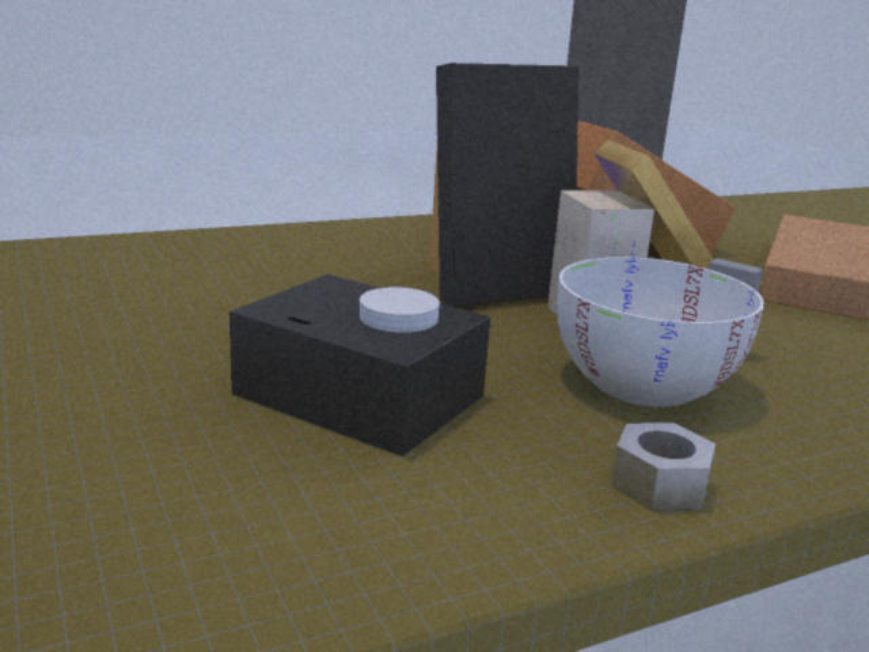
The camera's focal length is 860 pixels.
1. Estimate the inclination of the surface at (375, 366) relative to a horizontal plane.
90°
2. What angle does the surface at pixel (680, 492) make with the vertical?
0°
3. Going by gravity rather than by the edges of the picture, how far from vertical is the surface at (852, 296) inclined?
0°
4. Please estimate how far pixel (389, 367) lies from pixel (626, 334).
0.120 m
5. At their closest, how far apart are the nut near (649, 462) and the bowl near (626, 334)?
0.037 m
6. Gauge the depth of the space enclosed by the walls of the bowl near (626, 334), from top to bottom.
0.053 m
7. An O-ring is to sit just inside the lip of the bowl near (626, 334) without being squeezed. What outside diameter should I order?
0.102 m
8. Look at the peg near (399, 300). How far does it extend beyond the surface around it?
0.009 m
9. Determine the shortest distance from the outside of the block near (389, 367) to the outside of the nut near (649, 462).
0.083 m
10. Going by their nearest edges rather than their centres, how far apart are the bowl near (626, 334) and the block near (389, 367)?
0.041 m
